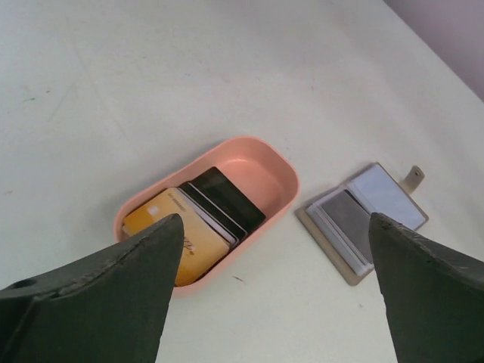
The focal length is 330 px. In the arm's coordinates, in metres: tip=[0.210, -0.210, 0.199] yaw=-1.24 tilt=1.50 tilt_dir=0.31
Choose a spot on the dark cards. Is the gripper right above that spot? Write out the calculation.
Dark cards: at (229, 197)
Where the gripper would land: (217, 317)
Offset right in the image ≈ -0.002 m
Offset up in the image ≈ 0.121 m
Image right, in the arm's axes = (cos(yaw), sin(yaw)) = (cos(-1.24), sin(-1.24)) = (0.325, -0.946)
Image up, in the arm's axes = (-sin(yaw), cos(yaw)) = (0.946, 0.325)
Move = offset right × image right + offset up × image up = -0.002 × (0.325, -0.946) + 0.121 × (0.946, 0.325) = (0.114, 0.041) m
Target = tip + move = (0.210, -0.210) + (0.114, 0.041) = (0.324, -0.169) m
Distance to move = √(0.114² + 0.041²) = 0.121 m
Lined up (within 0.02 m)? 0.121 ≥ 0.02, so no
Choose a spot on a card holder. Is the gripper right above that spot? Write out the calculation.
Card holder: at (361, 219)
Where the gripper would land: (217, 317)
Offset right in the image ≈ 0.153 m
Offset up in the image ≈ 0.114 m
Image right, in the arm's axes = (cos(yaw), sin(yaw)) = (cos(-1.24), sin(-1.24)) = (0.325, -0.946)
Image up, in the arm's axes = (-sin(yaw), cos(yaw)) = (0.946, 0.325)
Move = offset right × image right + offset up × image up = 0.153 × (0.325, -0.946) + 0.114 × (0.946, 0.325) = (0.158, -0.108) m
Target = tip + move = (0.210, -0.210) + (0.158, -0.108) = (0.368, -0.318) m
Distance to move = √(0.158² + (-0.108)²) = 0.191 m
Lined up (within 0.02 m)? 0.191 ≥ 0.02, so no
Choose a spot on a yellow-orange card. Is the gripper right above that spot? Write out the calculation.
Yellow-orange card: at (197, 247)
Where the gripper would land: (217, 317)
Offset right in the image ≈ -0.028 m
Offset up in the image ≈ 0.051 m
Image right, in the arm's axes = (cos(yaw), sin(yaw)) = (cos(-1.24), sin(-1.24)) = (0.325, -0.946)
Image up, in the arm's axes = (-sin(yaw), cos(yaw)) = (0.946, 0.325)
Move = offset right × image right + offset up × image up = -0.028 × (0.325, -0.946) + 0.051 × (0.946, 0.325) = (0.039, 0.043) m
Target = tip + move = (0.210, -0.210) + (0.039, 0.043) = (0.249, -0.167) m
Distance to move = √(0.039² + 0.043²) = 0.058 m
Lined up (within 0.02 m)? 0.058 ≥ 0.02, so no
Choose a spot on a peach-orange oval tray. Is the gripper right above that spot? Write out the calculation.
Peach-orange oval tray: at (278, 169)
Where the gripper would land: (217, 317)
Offset right in the image ≈ 0.049 m
Offset up in the image ≈ 0.159 m
Image right, in the arm's axes = (cos(yaw), sin(yaw)) = (cos(-1.24), sin(-1.24)) = (0.325, -0.946)
Image up, in the arm's axes = (-sin(yaw), cos(yaw)) = (0.946, 0.325)
Move = offset right × image right + offset up × image up = 0.049 × (0.325, -0.946) + 0.159 × (0.946, 0.325) = (0.166, 0.005) m
Target = tip + move = (0.210, -0.210) + (0.166, 0.005) = (0.376, -0.205) m
Distance to move = √(0.166² + 0.005²) = 0.166 m
Lined up (within 0.02 m)? 0.166 ≥ 0.02, so no
